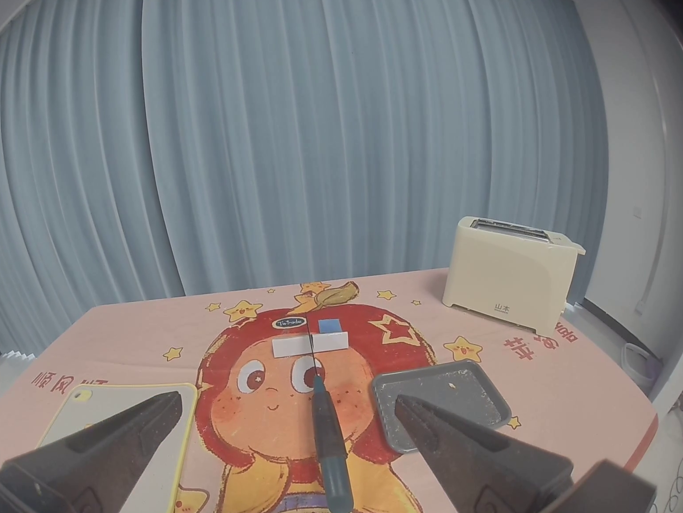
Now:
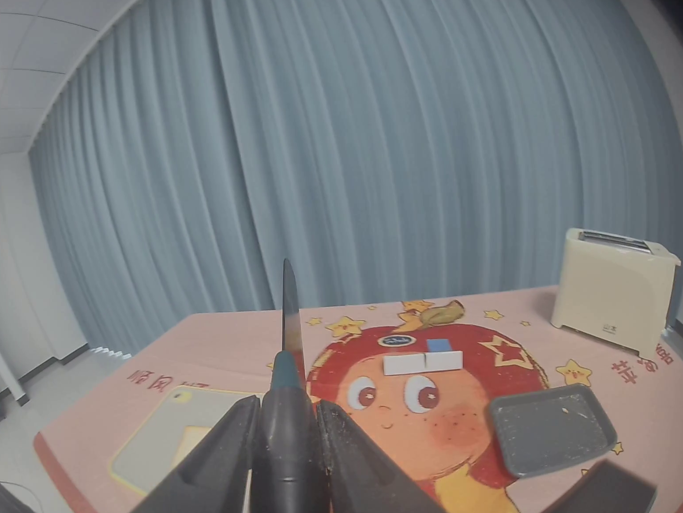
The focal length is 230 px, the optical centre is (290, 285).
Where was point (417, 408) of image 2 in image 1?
[302, 388]
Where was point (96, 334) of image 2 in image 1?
[6, 337]
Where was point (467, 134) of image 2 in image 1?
[379, 125]
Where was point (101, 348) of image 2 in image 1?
[13, 353]
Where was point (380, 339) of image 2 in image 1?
[274, 322]
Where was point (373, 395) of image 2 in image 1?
[261, 377]
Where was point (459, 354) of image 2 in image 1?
[345, 334]
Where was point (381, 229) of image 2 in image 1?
[289, 212]
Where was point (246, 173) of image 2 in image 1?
[153, 153]
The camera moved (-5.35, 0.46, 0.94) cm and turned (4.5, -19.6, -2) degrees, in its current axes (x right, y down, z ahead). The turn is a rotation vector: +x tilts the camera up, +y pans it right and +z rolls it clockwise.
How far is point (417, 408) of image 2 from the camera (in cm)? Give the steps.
Same point in image 1: (302, 388)
Lens distortion: too large to triangulate
Depth ≈ 24.1 cm
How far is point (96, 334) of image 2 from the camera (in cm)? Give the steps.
Same point in image 1: (6, 337)
Lens distortion: too large to triangulate
Depth ≈ 226.7 cm
